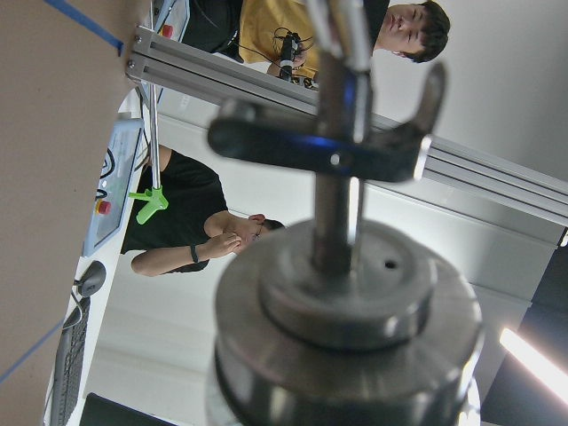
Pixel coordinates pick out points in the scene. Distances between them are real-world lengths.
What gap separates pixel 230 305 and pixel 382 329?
5.2 cm

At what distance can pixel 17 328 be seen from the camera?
0.466m

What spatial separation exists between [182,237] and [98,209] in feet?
2.555

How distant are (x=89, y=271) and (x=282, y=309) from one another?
1010 millimetres

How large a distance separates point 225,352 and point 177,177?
148.6 cm

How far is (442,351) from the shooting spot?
126 millimetres

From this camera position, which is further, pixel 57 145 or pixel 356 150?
pixel 57 145

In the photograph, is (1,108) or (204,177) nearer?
(1,108)

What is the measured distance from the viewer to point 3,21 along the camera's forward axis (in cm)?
28.5

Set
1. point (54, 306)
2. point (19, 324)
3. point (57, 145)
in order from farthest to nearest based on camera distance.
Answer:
point (54, 306), point (19, 324), point (57, 145)

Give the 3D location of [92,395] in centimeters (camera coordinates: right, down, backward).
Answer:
(-36.3, 34.7, -77.3)

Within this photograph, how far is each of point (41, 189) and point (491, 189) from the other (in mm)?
592

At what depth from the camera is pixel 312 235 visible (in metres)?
0.142

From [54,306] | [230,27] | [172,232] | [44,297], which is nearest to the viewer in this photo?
[44,297]

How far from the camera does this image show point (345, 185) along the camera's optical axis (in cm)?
12.9

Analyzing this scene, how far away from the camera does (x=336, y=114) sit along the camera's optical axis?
124 millimetres

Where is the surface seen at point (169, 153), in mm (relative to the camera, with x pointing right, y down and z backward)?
(-434, -221, -1548)

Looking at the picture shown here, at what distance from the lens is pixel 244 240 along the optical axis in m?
1.591

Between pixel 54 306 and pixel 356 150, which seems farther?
pixel 54 306

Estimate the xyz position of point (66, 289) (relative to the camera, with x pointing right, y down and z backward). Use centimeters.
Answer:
(-31.5, 11.2, -58.9)

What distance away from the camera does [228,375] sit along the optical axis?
13.4 centimetres

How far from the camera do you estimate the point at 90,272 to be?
1011 millimetres

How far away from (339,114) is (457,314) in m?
0.078
